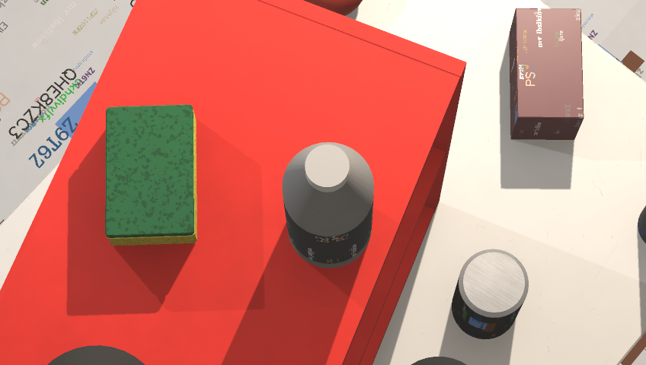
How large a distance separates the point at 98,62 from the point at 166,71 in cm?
117.7

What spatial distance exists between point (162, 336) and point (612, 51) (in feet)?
4.453

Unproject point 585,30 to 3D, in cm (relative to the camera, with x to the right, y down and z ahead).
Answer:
(38.2, -22.2, 252.3)

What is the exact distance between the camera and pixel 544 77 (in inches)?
68.11

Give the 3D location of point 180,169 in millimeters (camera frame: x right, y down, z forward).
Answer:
(-108, -10, 1309)

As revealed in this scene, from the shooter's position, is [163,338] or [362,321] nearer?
[163,338]

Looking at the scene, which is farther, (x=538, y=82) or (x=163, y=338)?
(x=538, y=82)

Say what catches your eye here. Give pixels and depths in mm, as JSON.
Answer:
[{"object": "box", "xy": [545, 74], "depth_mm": 1731}, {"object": "sponge", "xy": [151, 175], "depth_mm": 1309}]

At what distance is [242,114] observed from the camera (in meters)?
1.354

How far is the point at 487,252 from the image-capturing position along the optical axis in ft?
5.369

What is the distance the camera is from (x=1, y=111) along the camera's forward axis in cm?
250.2

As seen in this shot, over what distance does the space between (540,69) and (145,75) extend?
514 millimetres

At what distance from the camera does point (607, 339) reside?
1.735 m

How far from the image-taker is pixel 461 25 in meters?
1.826

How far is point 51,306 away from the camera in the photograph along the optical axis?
1.315m

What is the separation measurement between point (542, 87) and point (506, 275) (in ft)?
0.696

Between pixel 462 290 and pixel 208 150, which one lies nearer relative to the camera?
pixel 208 150

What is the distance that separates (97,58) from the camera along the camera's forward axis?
2522 millimetres
